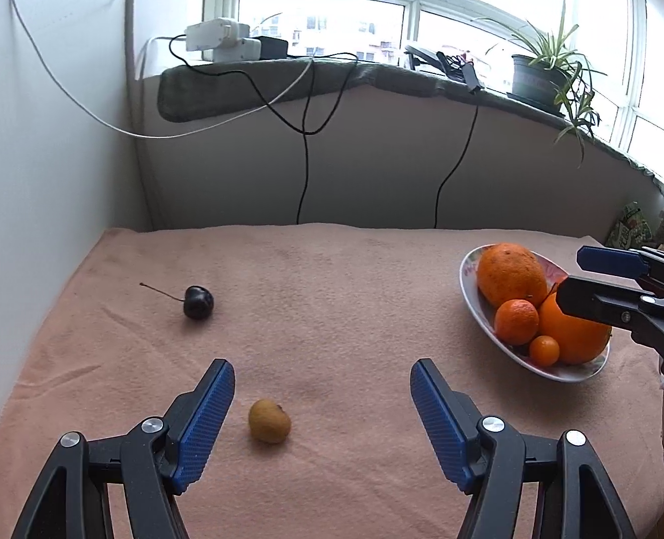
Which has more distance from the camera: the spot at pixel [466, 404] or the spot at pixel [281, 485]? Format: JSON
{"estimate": "spot at pixel [281, 485]"}
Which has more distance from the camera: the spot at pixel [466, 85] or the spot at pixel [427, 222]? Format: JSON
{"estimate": "spot at pixel [427, 222]"}
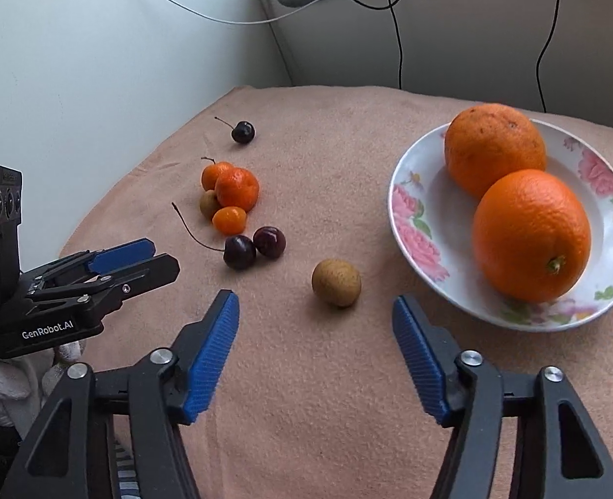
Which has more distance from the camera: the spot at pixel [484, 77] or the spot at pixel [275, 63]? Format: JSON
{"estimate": "spot at pixel [275, 63]"}
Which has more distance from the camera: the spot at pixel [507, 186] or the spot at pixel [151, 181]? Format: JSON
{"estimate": "spot at pixel [151, 181]"}
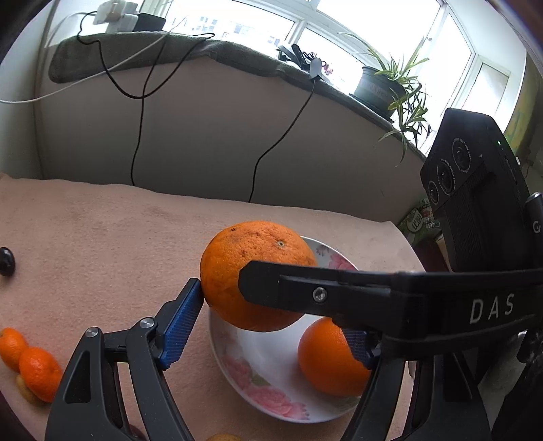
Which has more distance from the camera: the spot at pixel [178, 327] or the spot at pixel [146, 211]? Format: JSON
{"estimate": "spot at pixel [146, 211]"}
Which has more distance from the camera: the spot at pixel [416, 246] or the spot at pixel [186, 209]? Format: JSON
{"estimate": "spot at pixel [416, 246]"}
